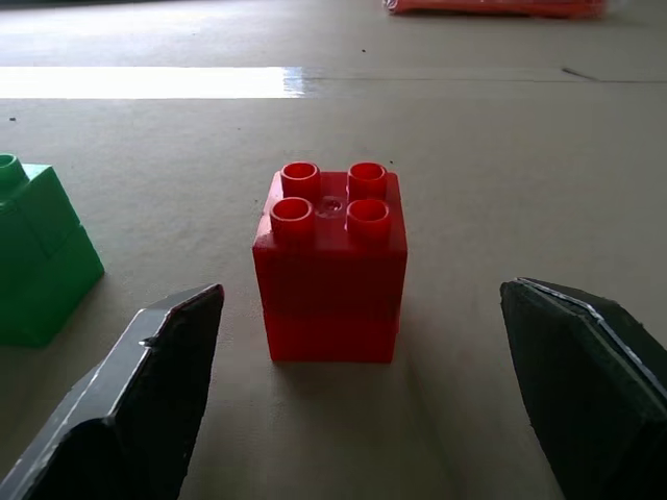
### how far away is the point at (51,210) from the camera in this shot
I need it in metres. Tell me briefly.
I'd estimate 0.105 meters.

### Check which of the point at (64,276) and the point at (131,106) is farther from the camera. Tell me briefly.
It would be the point at (131,106).

### How far away from the viewer does the point at (439,340) sit in metres? Tell me briefly.
It's roughly 0.107 meters from the lens.

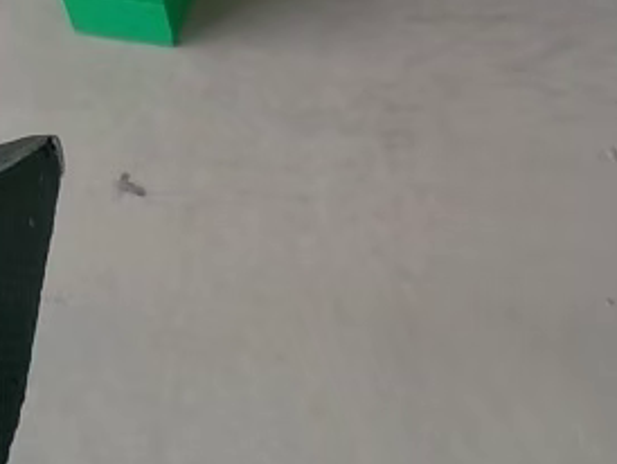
### how far away is the point at (311,442) from the camera in this shot
I need it in metres. Tell me briefly.
I'd estimate 0.199 meters.

### Check which of the point at (145,386) and the point at (278,134) is farther from the camera. Tell me briefly.
It would be the point at (278,134).

### How far away from the viewer does the point at (586,325) sit in metres? Tell me briefly.
It's roughly 0.207 meters from the lens.

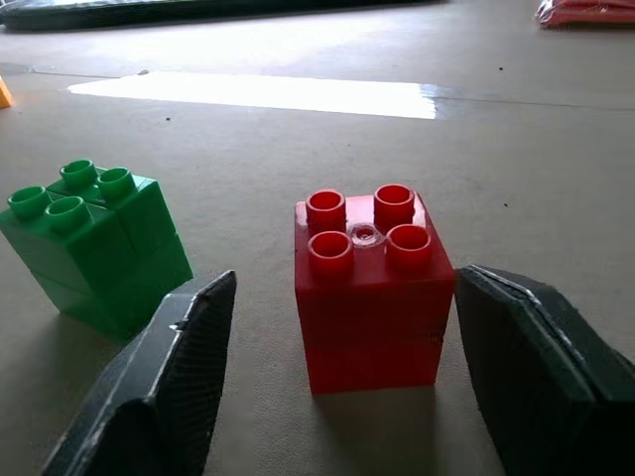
### how far away is the point at (444,284) from the camera in this shot
I need it in metres. Tell me briefly.
I'd estimate 0.077 meters.

### Check which of the point at (224,151) and the point at (319,277) is farther from the camera. Tell me briefly.
It would be the point at (224,151).

### How far away from the viewer does the point at (47,260) sit in metres? Tell me briefly.
It's roughly 0.106 meters from the lens.

